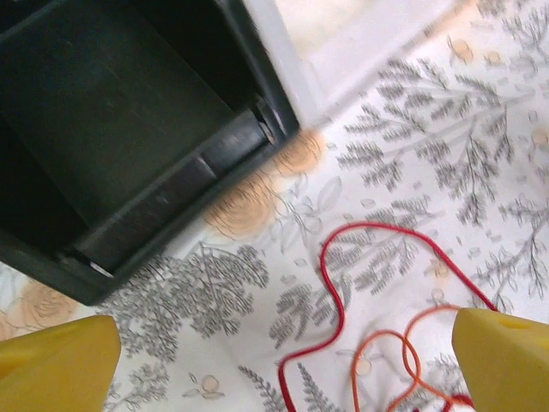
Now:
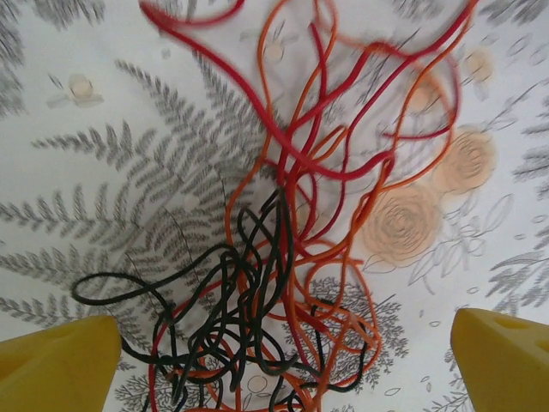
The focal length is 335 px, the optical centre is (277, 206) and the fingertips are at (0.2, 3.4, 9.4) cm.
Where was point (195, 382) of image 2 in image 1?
out of view
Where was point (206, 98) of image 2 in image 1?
[304, 401]
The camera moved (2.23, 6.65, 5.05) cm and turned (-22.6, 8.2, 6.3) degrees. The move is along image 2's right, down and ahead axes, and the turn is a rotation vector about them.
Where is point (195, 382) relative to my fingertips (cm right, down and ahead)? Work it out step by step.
Match in image 1: out of view, so can't triangulate
Depth by eye ≈ 13.4 cm
Right of the camera = (x - centre x) * depth / focal length = (195 - 277) * 13.4 / 335 = -3.3 cm
Down from the camera = (y - centre y) * depth / focal length = (382 - 206) * 13.4 / 335 = 7.0 cm
From the fingertips = (right, down, depth) - fingertips = (-3.3, 7.0, 13.4) - (0.2, 3.4, 9.4) = (-3.5, 3.6, 4.0) cm
Between the fingers? no
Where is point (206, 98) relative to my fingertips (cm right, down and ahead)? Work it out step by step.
Match in image 1: (304, 401)
Lens distortion: small
With the camera's turn undone = (304, 401) rotated by (22.6, -8.2, -6.3) degrees = (267, 249)
Shift in y = 249 - 98 = 151 px
Pixels from centre = 249 - 206 = 43 px
Depth = (focal length * move down - pixels from centre * move ahead) / shift = (335 * 6.65 - 43 * 5.05) / 151 = (2227.75 - 217.15) / 151 = 2010.6 / 151 = 13.3 cm
Right of the camera = (x - centre x) * depth / focal length = (206 - 277) * 13.3 / 335 = -2.8 cm
Down from the camera = (y - centre y) * depth / focal length = (98 - 206) * 13.3 / 335 = -4.3 cm
From the fingertips = (right, down, depth) - fingertips = (-2.8, -4.3, 13.3) - (0.2, 3.4, 9.4) = (-3.0, -7.7, 3.9) cm
Between the fingers? no
